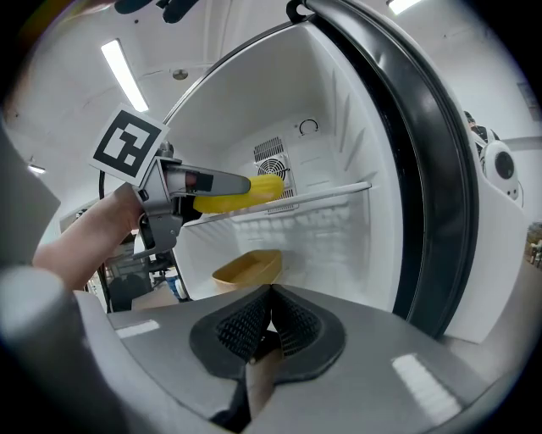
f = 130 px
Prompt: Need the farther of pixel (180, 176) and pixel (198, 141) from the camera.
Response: pixel (198, 141)

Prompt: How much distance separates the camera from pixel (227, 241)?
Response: 15in

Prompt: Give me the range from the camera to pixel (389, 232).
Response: 3in

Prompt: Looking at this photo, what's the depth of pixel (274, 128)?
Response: 12in

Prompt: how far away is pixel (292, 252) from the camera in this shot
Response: 14in

